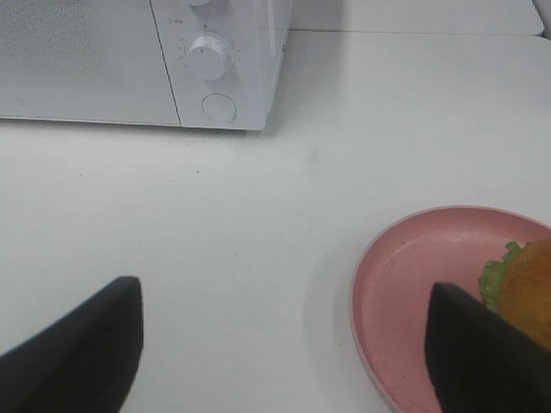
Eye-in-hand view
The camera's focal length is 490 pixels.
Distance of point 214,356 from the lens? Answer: Approx. 38.7 centimeters
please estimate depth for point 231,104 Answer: Approx. 49.8 centimeters
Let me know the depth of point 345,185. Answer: Approx. 48.0 centimeters
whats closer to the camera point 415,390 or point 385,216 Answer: Point 415,390
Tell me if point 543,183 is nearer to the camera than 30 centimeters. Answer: No
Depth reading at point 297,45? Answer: Approx. 64.4 centimeters
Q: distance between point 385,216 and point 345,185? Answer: Approx. 5.3 centimeters
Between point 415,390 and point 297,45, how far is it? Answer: Approx. 45.7 centimeters
